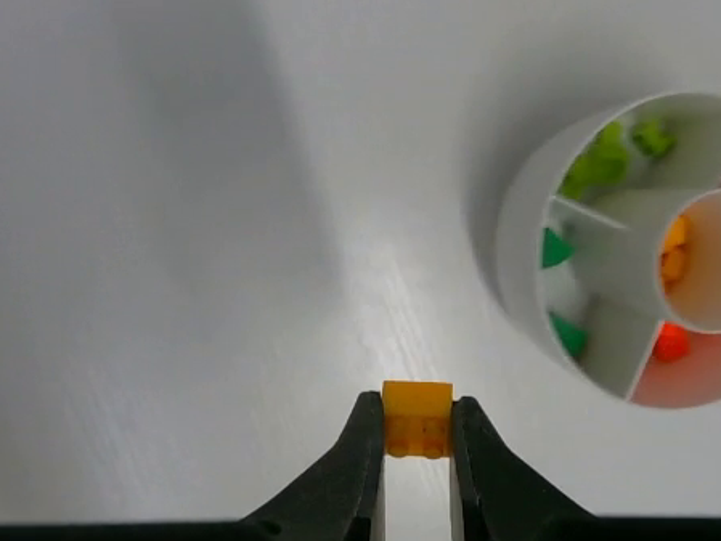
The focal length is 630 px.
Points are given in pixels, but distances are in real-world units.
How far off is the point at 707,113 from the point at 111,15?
0.964ft

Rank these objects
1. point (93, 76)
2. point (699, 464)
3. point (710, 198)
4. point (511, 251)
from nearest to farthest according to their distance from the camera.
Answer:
point (710, 198)
point (511, 251)
point (93, 76)
point (699, 464)

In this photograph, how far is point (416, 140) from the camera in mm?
350

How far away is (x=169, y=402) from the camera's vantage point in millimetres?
357

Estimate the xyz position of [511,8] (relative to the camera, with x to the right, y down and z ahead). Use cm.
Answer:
(8.3, -14.3, 34.6)

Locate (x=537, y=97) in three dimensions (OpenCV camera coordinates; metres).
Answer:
(0.099, -0.097, 0.353)

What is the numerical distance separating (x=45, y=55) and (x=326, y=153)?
0.466ft

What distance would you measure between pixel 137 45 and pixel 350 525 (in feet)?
1.04

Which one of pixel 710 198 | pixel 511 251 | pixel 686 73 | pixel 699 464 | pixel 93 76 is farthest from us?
pixel 699 464

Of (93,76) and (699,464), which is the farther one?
(699,464)

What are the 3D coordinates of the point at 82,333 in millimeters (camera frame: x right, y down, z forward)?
(-146, 34, 349)

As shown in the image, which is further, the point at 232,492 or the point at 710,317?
the point at 232,492

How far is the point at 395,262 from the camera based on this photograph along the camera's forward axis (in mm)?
357

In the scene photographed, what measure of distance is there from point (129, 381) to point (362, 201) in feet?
0.52

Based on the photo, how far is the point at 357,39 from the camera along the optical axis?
1.122 feet

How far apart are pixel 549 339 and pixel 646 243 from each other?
61 millimetres

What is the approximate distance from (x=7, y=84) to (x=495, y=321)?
0.28 meters

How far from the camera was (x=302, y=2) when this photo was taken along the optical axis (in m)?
0.34

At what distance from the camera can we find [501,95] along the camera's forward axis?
13.82 inches

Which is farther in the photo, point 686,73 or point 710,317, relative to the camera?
point 686,73

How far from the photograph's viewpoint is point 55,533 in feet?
0.12

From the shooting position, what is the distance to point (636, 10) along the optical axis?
352 mm

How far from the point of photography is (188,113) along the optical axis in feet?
1.12
